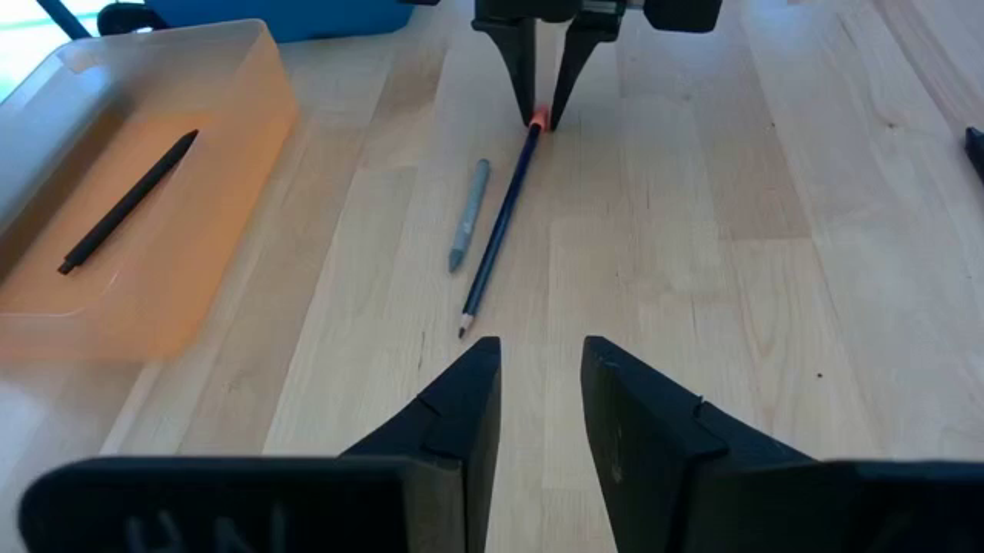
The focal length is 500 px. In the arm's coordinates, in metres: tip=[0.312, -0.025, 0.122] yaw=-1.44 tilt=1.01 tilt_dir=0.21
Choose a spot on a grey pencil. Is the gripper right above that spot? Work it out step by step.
Grey pencil: pixel (477, 192)
Going straight down, the gripper lands at: (560, 511)
Error right in the image ~ -0.038 m
Error up in the image ~ 0.190 m
Image right, in the arm's axes = (cos(yaw), sin(yaw)) = (cos(-1.44), sin(-1.44)) = (0.130, -0.991)
Image up, in the arm's axes = (-sin(yaw), cos(yaw)) = (0.991, 0.130)
Move = error right * image right + error up * image up = -0.038 * (0.130, -0.991) + 0.190 * (0.991, 0.130) = (0.183, 0.062) m
Goal = tip + move = (0.312, -0.025) + (0.183, 0.062) = (0.495, 0.037) m
Distance to move = sqrt(0.183**2 + 0.062**2) = 0.193 m
Lined up (within 0.02 m)? 0.193 >= 0.02, so no
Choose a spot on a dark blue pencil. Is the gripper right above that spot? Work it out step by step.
Dark blue pencil: pixel (538, 123)
Going straight down, the gripper lands at: (560, 511)
Error right in the image ~ 0.005 m (as if seen from straight overhead; perspective puts the point's pixel left of the landing spot)
Error up in the image ~ 0.247 m
Image right, in the arm's axes = (cos(yaw), sin(yaw)) = (cos(-1.44), sin(-1.44)) = (0.130, -0.991)
Image up, in the arm's axes = (-sin(yaw), cos(yaw)) = (0.991, 0.130)
Move = error right * image right + error up * image up = 0.005 * (0.130, -0.991) + 0.247 * (0.991, 0.130) = (0.245, 0.027) m
Goal = tip + move = (0.312, -0.025) + (0.245, 0.027) = (0.557, 0.002) m
Distance to move = sqrt(0.245**2 + 0.027**2) = 0.246 m
Lined up (within 0.02 m)? 0.246 >= 0.02, so no
